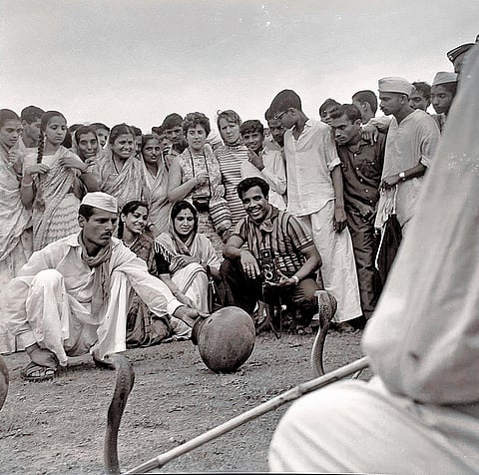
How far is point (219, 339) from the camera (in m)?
4.250
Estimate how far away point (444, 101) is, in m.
4.473
